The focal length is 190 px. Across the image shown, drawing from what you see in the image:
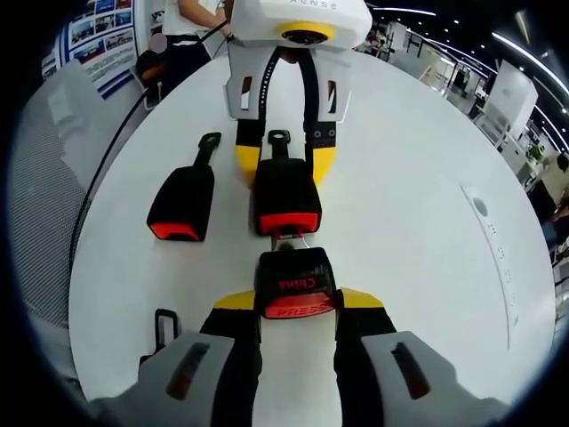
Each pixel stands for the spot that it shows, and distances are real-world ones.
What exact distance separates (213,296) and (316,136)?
15.1 centimetres

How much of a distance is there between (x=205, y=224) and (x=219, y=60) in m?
0.950

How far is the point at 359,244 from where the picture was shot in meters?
0.158

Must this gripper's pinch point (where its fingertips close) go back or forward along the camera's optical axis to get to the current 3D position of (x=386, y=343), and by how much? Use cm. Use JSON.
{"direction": "back", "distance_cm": 7.2}

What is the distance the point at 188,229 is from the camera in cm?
13.2

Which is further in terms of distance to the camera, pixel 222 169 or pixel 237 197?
pixel 222 169

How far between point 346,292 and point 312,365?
0.063 meters

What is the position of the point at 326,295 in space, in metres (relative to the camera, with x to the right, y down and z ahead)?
(0.023, 0.054, 0.113)

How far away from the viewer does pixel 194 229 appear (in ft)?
0.438

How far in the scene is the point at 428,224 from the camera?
6.91 inches

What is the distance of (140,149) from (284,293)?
31.0 centimetres

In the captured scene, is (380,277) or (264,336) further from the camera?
(380,277)

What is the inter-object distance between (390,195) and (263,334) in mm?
188

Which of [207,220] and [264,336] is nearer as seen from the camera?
[264,336]

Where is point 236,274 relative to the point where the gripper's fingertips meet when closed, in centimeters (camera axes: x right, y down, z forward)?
(-4.7, -1.4, 1.1)

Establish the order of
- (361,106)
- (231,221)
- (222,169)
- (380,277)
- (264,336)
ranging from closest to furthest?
1. (264,336)
2. (380,277)
3. (231,221)
4. (222,169)
5. (361,106)

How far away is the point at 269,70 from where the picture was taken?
115 mm

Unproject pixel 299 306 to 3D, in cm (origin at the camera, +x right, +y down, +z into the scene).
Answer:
(0.5, 6.0, 10.9)

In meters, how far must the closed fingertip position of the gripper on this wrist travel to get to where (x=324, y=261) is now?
0.034

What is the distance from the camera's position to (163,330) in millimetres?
100

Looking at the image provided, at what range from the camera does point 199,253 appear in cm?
14.3

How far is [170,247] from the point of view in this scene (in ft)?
0.467

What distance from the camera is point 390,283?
138 mm

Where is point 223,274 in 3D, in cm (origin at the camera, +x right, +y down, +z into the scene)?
(-5.3, 4.8, 13.5)

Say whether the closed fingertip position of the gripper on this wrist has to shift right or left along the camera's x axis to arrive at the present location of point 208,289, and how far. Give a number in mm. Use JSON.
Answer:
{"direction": "left", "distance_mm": 68}

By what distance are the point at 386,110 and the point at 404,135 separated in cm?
9.5

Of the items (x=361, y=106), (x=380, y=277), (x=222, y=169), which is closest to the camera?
(x=380, y=277)
